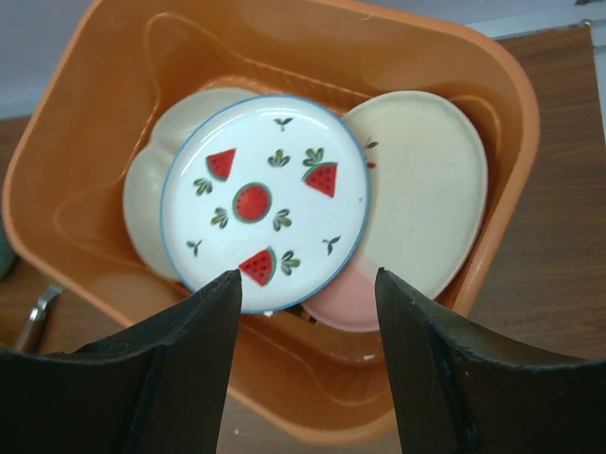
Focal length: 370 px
TCP to the white divided plate at 148,170 along tool axis: 24 cm
